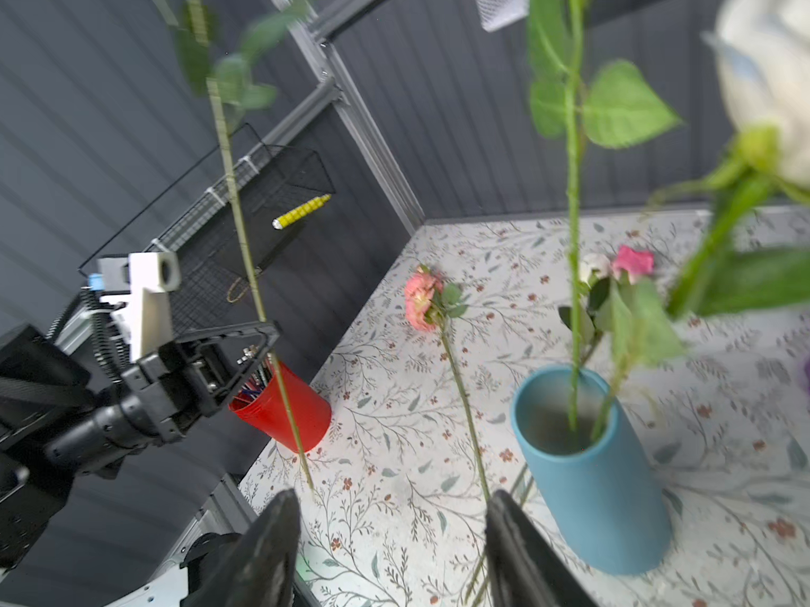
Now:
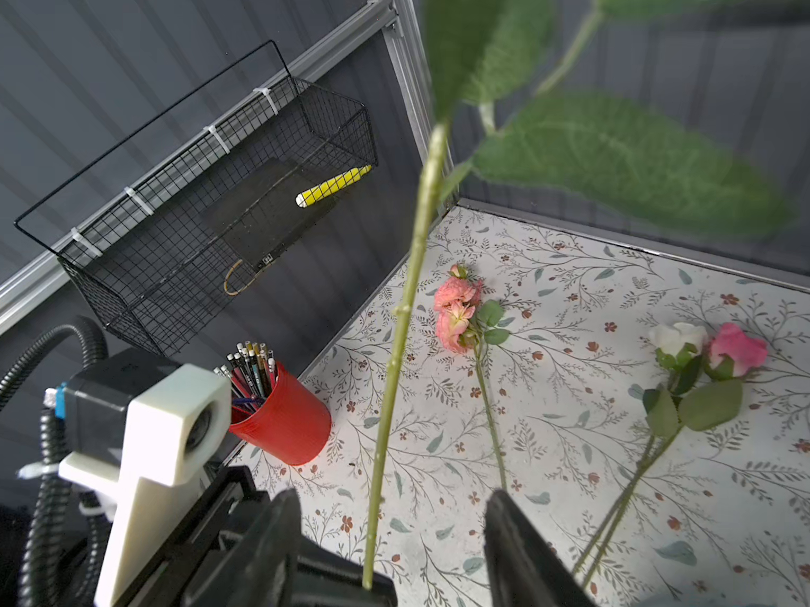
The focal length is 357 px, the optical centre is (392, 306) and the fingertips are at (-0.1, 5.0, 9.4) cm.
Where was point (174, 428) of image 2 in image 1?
[153, 261]
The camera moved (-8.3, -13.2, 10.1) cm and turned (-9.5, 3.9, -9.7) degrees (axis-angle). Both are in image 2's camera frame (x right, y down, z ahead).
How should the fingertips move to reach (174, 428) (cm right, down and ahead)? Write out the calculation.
Same point in image 1: (153, 261)
Lens distortion: small
Corrected for the turn = (153, 261) rotated by (9.5, -3.9, 9.7) degrees = (121, 149)
Disparity in y = 149 - 428 = -279 px
Pixels from centre = 149 - 306 = -157 px
Depth = (focal length * move down - pixels from centre * move ahead) / disparity = (357 * (-13.2) - (-157) * 10.1) / (-279) = (-4712.4 - (-1585.7)) / (-279) = -3126.7 / (-279) = 11.2 cm
Right of the camera: about -6.8 cm
Down from the camera: about 3.6 cm
Offset = (right, down, depth) - fingertips = (-6.8, 3.6, 11.2) - (-0.1, 5.0, 9.4) = (-6.7, -1.4, 1.8) cm
Between the fingers? no
